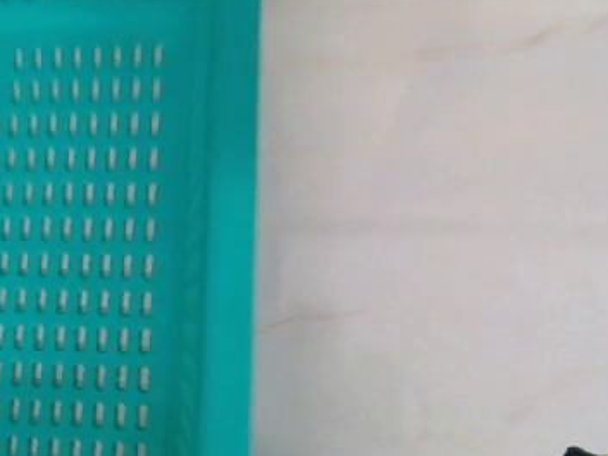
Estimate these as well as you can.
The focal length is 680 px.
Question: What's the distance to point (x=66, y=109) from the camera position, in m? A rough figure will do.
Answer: From the lens, point (x=66, y=109) is about 0.28 m away.

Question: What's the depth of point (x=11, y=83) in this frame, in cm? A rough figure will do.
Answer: Point (x=11, y=83) is at a depth of 28 cm.

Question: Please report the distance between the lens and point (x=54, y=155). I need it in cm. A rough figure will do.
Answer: Along the camera's viewing axis, point (x=54, y=155) is 28 cm out.

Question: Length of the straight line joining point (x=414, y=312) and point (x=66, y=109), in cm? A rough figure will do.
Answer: Straight-line distance, point (x=414, y=312) to point (x=66, y=109): 17 cm.

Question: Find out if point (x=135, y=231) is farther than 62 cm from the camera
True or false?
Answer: false

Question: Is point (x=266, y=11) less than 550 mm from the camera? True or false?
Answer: true

